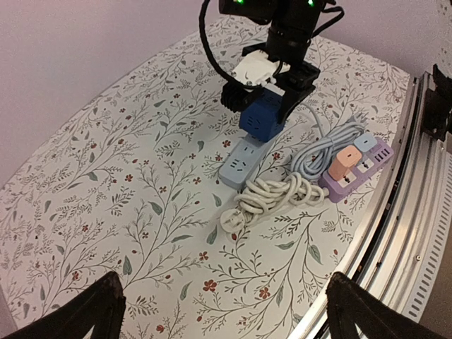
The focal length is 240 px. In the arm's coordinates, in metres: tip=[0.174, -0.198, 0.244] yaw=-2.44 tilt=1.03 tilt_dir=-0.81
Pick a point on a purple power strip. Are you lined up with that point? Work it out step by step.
Purple power strip: pixel (376, 159)
Going straight down, the gripper lands at: (240, 304)
Error right in the image ~ 0.244 m
Error up in the image ~ 0.207 m
Image right, in the arm's axes = (cos(yaw), sin(yaw)) = (cos(-2.44), sin(-2.44)) = (-0.764, -0.645)
Image up, in the arm's axes = (-sin(yaw), cos(yaw)) = (0.645, -0.764)
Move = error right * image right + error up * image up = 0.244 * (-0.764, -0.645) + 0.207 * (0.645, -0.764) = (-0.053, -0.316) m
Goal = tip + move = (0.174, -0.198) + (-0.053, -0.316) = (0.121, -0.514) m
Length of the move = sqrt((-0.053)**2 + (-0.316)**2) = 0.320 m
Lined up (within 0.02 m)? 0.320 >= 0.02, so no
